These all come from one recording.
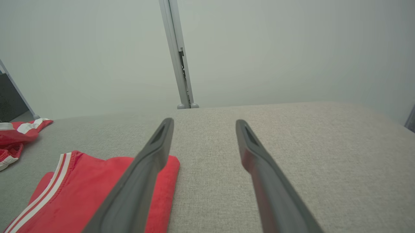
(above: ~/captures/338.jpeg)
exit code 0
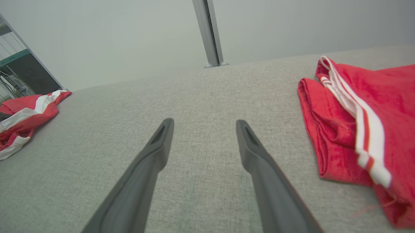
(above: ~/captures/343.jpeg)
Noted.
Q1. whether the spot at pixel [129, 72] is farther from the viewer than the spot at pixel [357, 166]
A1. yes

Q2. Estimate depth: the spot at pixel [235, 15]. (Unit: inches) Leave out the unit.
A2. 21

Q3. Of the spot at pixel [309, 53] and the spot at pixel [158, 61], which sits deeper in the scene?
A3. spot at pixel [158, 61]

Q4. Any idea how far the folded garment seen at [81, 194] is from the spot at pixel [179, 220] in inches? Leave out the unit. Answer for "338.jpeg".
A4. 5

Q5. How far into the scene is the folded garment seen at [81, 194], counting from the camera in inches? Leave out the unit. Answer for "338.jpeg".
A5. 8

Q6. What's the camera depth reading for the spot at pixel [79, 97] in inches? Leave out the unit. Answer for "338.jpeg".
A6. 34

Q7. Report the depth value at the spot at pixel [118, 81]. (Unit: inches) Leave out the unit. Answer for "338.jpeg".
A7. 31

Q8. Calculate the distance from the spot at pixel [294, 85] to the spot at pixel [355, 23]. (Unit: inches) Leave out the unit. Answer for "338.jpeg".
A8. 11

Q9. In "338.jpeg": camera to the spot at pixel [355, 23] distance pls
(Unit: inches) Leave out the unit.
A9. 21

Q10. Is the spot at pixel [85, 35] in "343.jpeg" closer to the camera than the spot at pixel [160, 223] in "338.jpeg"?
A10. no

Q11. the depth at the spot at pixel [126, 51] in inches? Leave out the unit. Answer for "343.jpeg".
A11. 28

